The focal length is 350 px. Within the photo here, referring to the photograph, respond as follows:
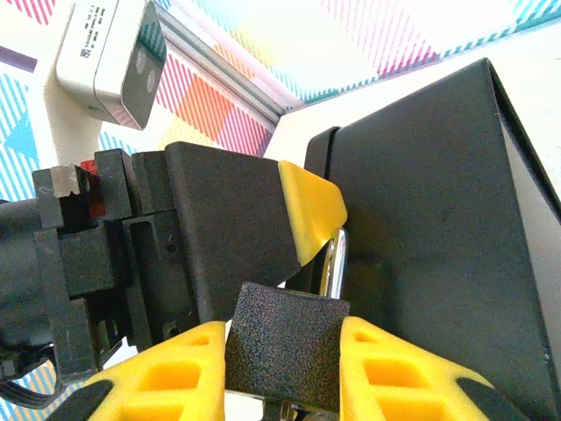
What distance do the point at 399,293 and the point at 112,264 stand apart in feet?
0.270

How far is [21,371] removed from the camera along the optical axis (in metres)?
0.115

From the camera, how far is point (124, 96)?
0.421 ft

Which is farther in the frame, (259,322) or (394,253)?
(394,253)

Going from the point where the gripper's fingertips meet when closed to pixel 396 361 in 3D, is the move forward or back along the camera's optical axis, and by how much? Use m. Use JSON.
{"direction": "back", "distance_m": 0.023}

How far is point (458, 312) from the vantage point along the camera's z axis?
3.45 inches

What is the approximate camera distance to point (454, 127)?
0.387 ft

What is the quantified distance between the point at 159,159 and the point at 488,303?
99 millimetres

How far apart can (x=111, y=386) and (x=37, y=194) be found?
0.061 metres

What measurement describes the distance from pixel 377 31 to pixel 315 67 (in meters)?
0.128

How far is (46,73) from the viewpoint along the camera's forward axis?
0.392 ft

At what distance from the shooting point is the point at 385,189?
0.125 m

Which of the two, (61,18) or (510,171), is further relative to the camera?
(61,18)

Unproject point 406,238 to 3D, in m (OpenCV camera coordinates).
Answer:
(0.041, 0.008, 0.108)

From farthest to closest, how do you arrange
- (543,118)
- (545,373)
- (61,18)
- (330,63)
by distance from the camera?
(330,63), (543,118), (61,18), (545,373)

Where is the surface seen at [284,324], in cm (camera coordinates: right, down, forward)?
(0.2, 2.8, 8.6)

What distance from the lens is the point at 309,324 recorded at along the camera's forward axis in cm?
8.6

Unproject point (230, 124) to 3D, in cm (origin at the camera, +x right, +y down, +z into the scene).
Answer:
(-8.9, -16.6, 65.8)

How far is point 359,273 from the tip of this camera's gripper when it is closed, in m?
0.039

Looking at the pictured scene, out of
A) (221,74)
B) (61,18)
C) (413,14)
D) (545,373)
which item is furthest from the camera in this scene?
(221,74)

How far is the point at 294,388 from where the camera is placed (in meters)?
0.079

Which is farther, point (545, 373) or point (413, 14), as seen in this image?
point (413, 14)

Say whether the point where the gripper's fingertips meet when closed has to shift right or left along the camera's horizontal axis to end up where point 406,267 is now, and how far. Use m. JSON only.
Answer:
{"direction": "right", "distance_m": 0.038}

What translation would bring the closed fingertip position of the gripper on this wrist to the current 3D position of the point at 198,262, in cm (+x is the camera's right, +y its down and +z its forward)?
(-2.5, -2.0, 0.9)

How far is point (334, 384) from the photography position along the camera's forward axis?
80 mm

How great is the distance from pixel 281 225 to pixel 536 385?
7.3 centimetres

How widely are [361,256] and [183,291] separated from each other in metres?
0.060
